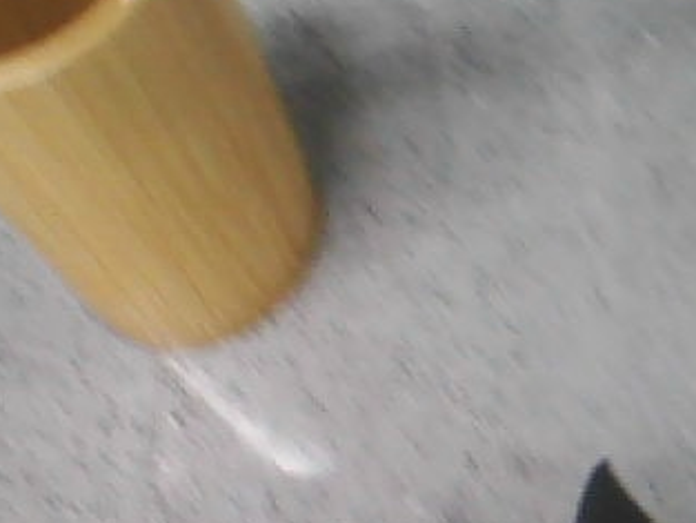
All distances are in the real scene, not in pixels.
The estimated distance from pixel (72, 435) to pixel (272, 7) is 6 inches.
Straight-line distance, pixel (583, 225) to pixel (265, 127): 4 inches.
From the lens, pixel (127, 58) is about 8 inches away.
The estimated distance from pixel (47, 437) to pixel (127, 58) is 6 inches.
